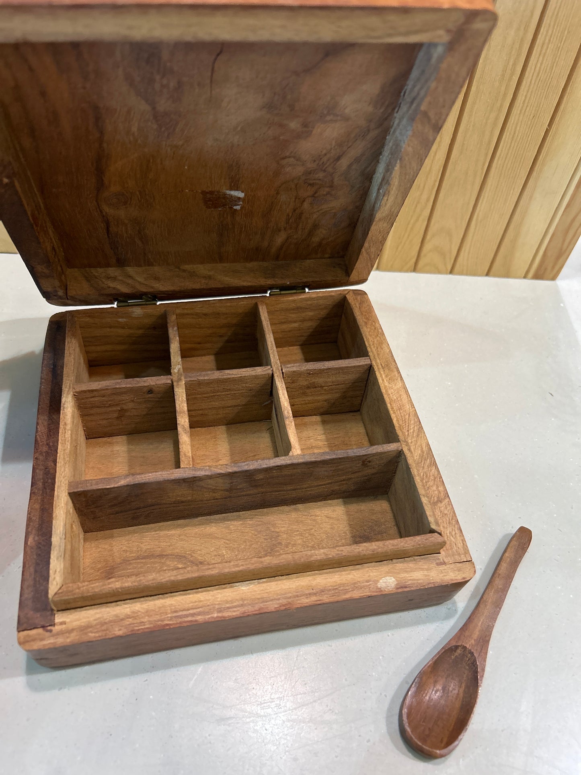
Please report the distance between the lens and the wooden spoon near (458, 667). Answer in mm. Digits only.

297

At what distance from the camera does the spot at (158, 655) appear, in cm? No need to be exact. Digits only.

30

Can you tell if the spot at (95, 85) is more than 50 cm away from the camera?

no

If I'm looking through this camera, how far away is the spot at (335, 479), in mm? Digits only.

314

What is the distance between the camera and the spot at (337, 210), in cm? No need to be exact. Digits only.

33

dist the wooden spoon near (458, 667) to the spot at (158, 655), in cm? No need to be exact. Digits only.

12

